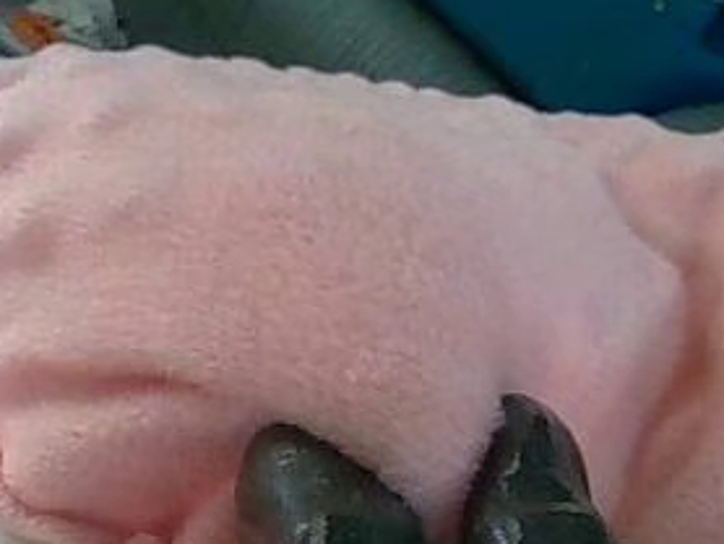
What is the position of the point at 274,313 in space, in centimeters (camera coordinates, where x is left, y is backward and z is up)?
(0.8, -9.7, -0.4)

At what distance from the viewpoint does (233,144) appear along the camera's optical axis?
12.0 cm

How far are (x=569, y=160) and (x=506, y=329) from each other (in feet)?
0.154

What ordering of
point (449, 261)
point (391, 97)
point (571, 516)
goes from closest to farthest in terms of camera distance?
point (571, 516), point (449, 261), point (391, 97)

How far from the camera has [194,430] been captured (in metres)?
0.101

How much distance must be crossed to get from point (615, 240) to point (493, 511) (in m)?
0.061

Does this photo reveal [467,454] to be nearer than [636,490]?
Yes

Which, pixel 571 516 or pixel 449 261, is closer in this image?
pixel 571 516

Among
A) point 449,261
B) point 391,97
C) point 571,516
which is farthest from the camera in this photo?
point 391,97

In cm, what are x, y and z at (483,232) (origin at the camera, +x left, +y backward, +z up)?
(-1.2, -10.9, 0.4)

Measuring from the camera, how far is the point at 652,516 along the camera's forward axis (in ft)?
0.360

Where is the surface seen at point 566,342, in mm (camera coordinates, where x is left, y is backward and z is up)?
(-22, -111, -7)

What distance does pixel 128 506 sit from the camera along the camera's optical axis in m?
0.111

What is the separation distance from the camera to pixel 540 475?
0.083 meters

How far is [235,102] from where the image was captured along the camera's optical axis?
5.25 inches

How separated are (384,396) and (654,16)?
3.143ft

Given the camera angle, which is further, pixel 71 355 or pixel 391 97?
pixel 391 97

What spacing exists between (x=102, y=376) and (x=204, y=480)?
1.6 centimetres

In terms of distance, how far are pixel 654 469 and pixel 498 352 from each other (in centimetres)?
2.8

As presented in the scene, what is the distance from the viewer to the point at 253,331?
0.096 metres

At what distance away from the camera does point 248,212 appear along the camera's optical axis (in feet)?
0.350

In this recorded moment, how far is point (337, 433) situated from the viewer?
8.8cm
